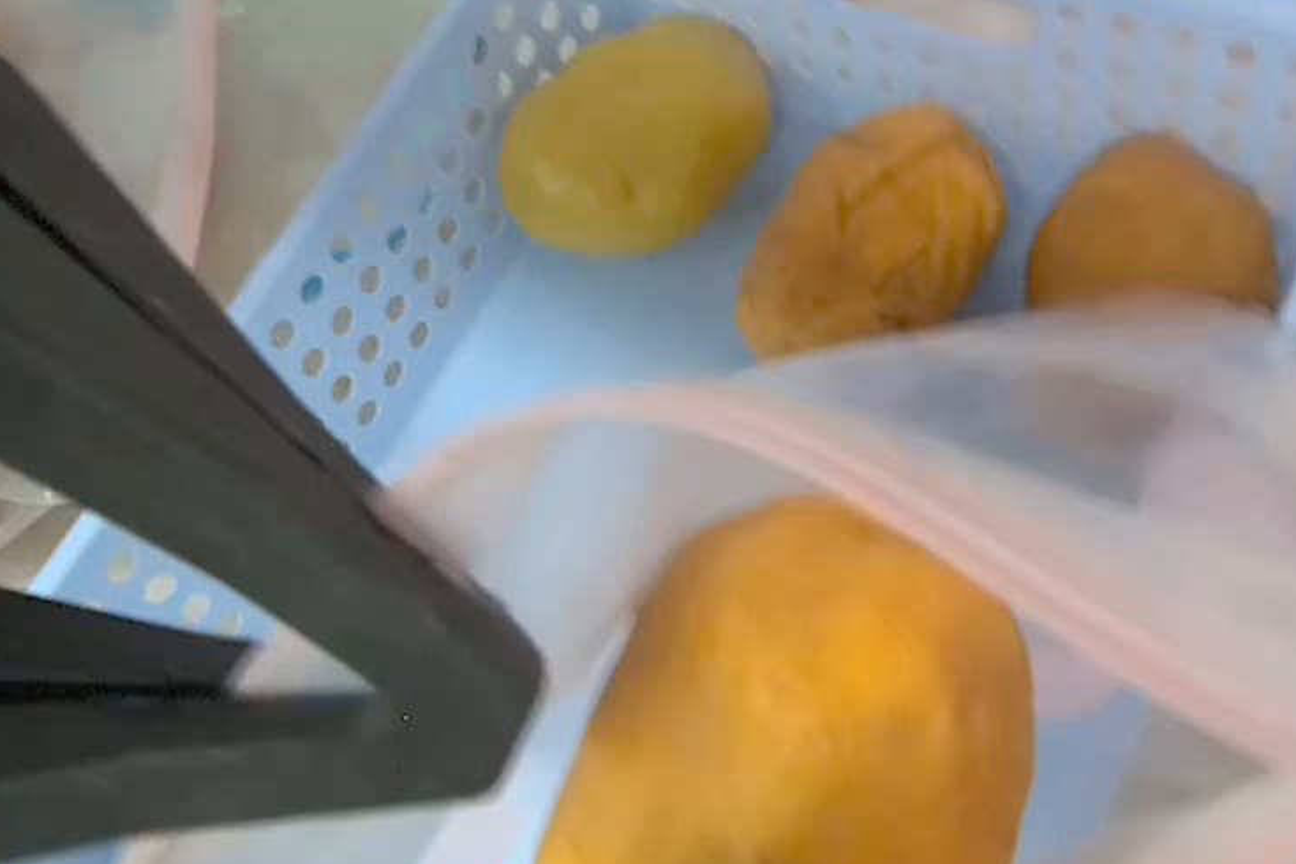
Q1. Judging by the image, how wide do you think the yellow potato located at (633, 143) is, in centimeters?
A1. 6.2 cm

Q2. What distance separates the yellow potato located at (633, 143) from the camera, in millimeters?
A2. 362 mm

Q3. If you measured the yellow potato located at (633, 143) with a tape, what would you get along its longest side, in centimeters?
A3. 8.8 cm

